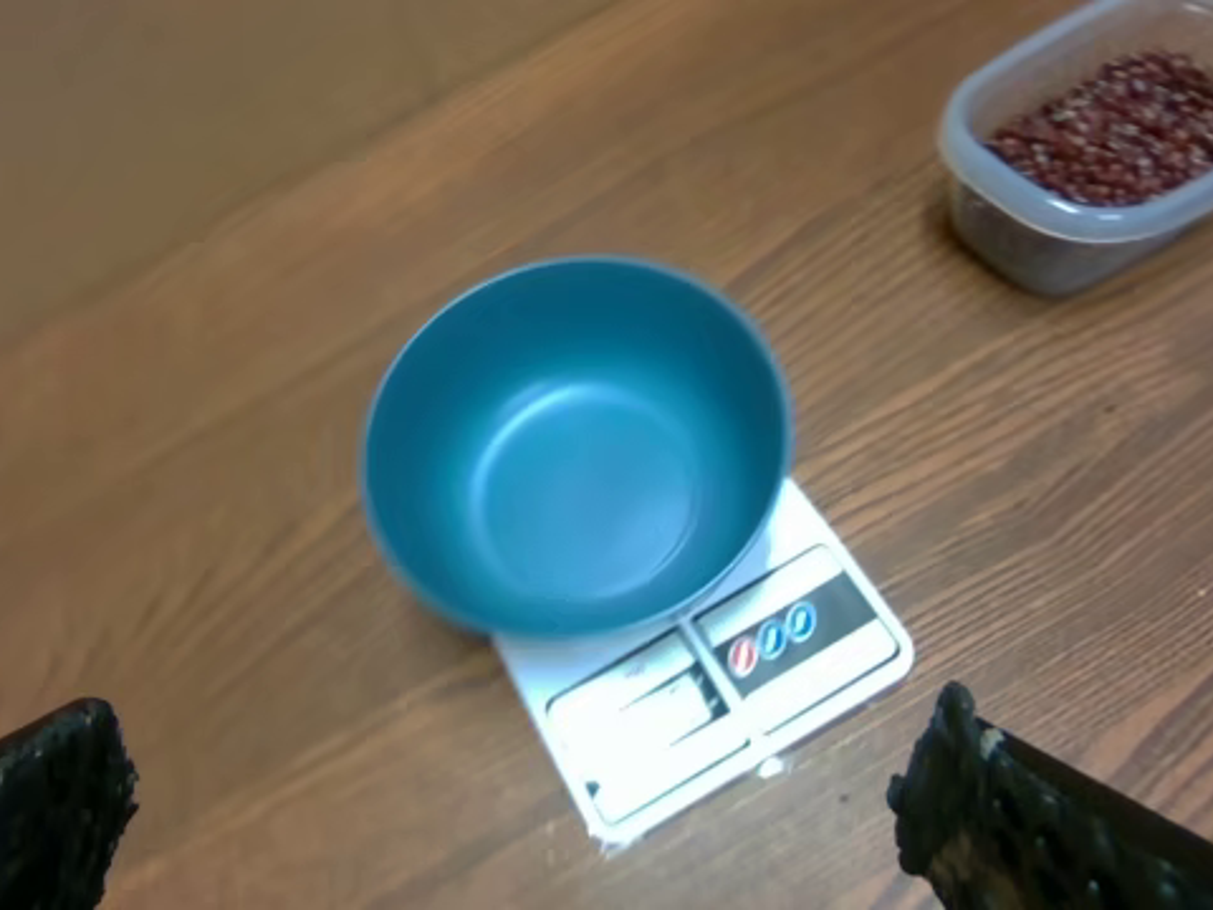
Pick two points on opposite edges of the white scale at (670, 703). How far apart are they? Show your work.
Physical size ≈ 15.2 cm
Edge pixels: (549, 749), (865, 579)
Apparent size = √((865 - 549)² + (749 - 579)²) = 359 px
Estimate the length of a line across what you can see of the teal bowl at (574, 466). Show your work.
Physical size ≈ 16.6 cm
Edge pixels: (365, 447), (792, 447)
Apparent size = 792 - 365 = 427 px
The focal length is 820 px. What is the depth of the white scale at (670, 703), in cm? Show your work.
Distance = focal length · physical size / apparent size = 820 · 15.2 / 359 = 34.7 cm
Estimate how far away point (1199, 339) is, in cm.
38.6
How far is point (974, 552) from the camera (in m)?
0.362
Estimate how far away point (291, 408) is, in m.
0.480
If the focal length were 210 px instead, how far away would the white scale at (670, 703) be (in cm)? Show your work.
Distance = focal length · physical size / apparent size = 210 · 15.2 / 359 = 8.9 cm
